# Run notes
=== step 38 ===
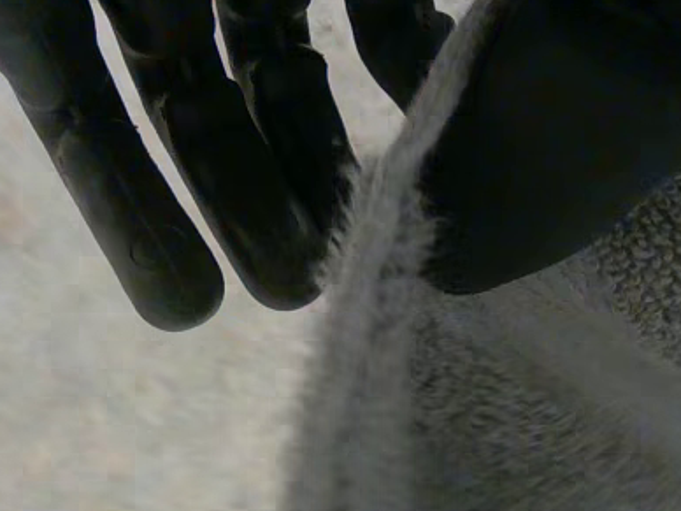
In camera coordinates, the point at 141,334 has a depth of 22.8 inches.
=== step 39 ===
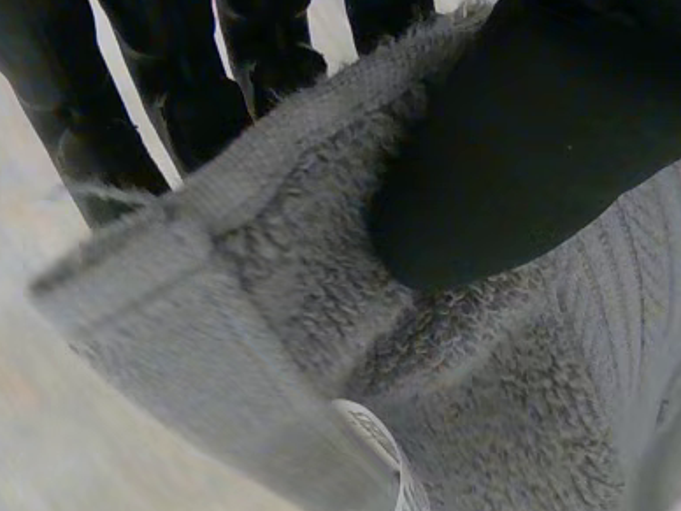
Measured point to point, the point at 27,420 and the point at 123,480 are 3.3 inches apart.
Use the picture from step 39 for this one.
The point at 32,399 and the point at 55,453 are 1.7 inches apart.
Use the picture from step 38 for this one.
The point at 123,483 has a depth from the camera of 22.0 inches.
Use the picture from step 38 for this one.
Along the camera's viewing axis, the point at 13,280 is 22.3 inches out.
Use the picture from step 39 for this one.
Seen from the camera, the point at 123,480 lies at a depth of 18.8 inches.
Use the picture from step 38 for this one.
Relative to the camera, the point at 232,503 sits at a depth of 22.5 inches.
